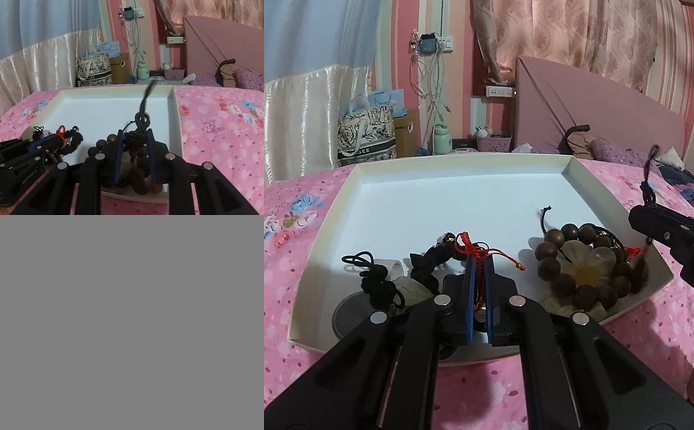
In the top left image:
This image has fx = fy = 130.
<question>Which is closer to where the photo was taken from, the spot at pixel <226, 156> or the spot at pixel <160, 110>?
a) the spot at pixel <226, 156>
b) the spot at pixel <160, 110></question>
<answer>a</answer>
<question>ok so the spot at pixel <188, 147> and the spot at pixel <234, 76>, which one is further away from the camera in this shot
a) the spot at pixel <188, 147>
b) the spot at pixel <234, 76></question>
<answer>b</answer>
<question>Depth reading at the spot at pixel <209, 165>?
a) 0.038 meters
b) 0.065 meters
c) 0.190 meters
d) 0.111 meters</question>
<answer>b</answer>
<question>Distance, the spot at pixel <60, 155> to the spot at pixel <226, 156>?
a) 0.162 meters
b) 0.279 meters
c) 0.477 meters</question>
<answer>b</answer>
